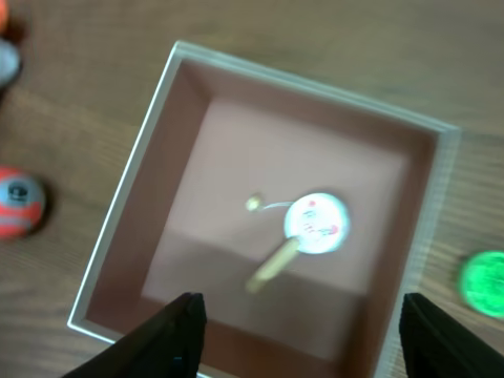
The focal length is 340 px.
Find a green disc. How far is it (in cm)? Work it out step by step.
Location: (496, 276)
Opposite edges: (497, 251), (497, 317)
Size in the image = 317 - 251 = 66 px
Physical size ≈ 5.2 cm
Depth = focal length * physical size / size in the image = 340 * 5.2 / 66 = 26.8 cm
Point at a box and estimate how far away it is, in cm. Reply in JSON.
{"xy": [251, 130], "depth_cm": 31.1}
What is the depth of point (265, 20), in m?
0.325
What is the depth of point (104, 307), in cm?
23.6
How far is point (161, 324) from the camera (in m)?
0.072
